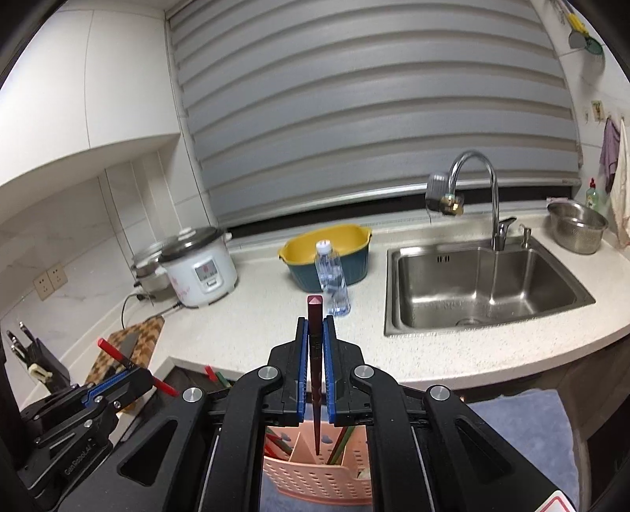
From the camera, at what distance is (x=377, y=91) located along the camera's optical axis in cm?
65.3

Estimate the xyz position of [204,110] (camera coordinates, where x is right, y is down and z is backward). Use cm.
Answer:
(-48.4, -66.5, -81.2)

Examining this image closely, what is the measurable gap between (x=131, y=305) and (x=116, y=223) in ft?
1.302

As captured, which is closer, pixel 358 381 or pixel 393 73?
pixel 358 381

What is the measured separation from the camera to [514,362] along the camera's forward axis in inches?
11.59

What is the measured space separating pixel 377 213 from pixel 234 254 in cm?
63.4

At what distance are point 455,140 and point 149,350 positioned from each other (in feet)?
3.901

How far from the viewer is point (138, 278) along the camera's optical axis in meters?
0.805

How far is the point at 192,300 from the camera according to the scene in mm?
737

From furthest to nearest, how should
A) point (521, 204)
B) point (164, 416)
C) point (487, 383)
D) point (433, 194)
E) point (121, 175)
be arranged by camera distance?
point (121, 175)
point (521, 204)
point (433, 194)
point (487, 383)
point (164, 416)

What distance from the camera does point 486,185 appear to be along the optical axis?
0.688 m

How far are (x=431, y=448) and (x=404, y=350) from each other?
399 mm

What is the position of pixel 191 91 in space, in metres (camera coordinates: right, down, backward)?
(-0.556, -0.774, -0.775)

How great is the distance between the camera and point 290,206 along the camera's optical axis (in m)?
0.937

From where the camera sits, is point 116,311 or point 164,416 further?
point 116,311

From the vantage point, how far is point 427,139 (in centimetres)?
69.1

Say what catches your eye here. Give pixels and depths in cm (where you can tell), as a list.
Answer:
- dark maroon chopstick [315, 347]: 12.2 cm
- steel bowl [577, 230]

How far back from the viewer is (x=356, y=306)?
58.1 centimetres
